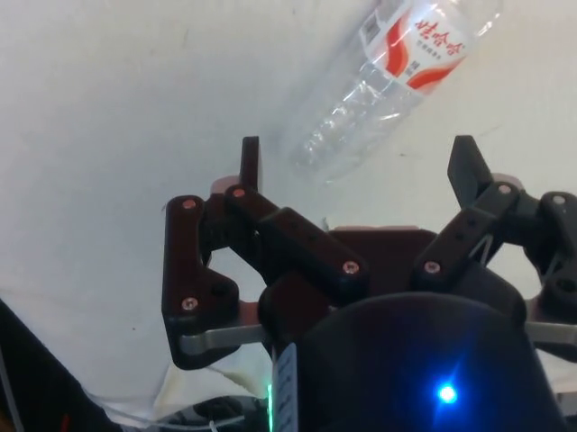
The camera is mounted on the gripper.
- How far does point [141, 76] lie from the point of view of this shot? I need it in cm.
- 42.6 centimetres or so.
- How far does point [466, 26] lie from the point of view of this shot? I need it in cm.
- 34.6 centimetres or so.
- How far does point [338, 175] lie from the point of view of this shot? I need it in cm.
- 49.9 centimetres or so.
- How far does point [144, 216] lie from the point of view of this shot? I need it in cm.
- 53.0 centimetres or so.
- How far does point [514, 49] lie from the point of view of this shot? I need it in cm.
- 41.8 centimetres or so.
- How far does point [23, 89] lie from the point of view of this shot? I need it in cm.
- 43.2 centimetres or so.
